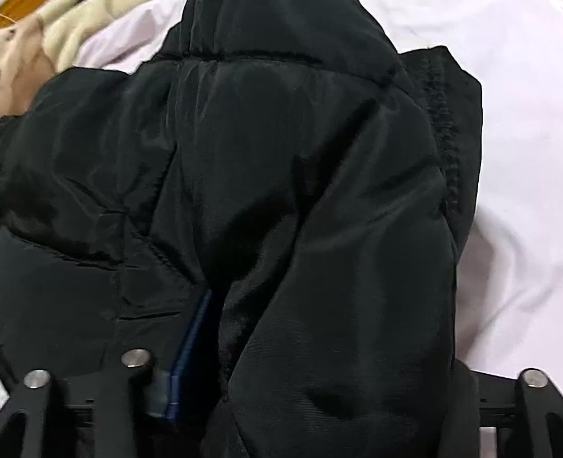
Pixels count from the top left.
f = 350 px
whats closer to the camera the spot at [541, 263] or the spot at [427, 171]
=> The spot at [427, 171]
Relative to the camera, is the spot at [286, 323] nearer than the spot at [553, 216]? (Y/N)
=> Y
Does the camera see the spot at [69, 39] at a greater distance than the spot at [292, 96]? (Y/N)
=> Y
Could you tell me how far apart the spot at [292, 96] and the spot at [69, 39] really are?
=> 81.9 cm
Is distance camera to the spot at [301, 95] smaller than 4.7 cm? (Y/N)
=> N
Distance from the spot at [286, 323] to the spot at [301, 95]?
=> 5.3 cm
